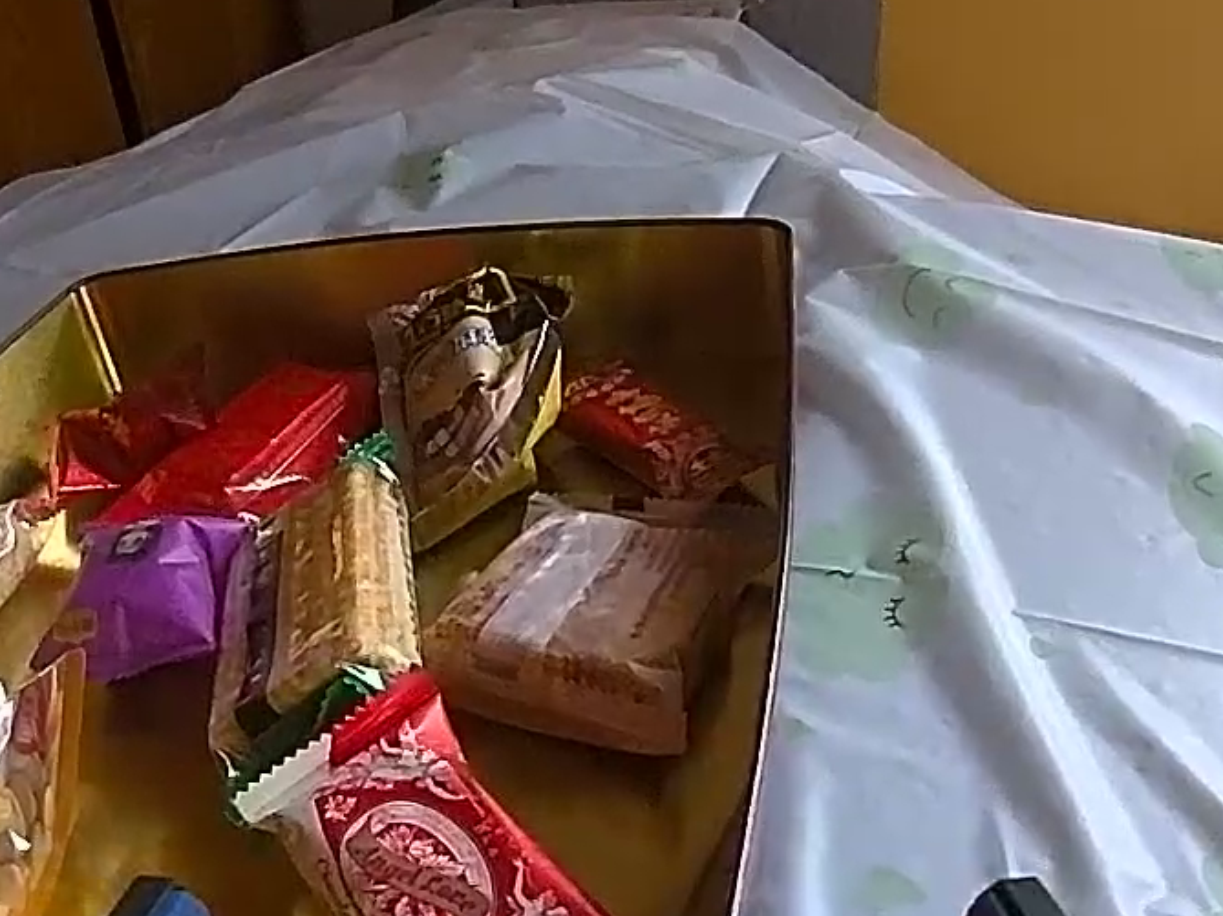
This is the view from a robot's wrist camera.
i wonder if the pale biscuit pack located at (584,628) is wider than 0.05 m yes
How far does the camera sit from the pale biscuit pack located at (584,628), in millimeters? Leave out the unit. 247
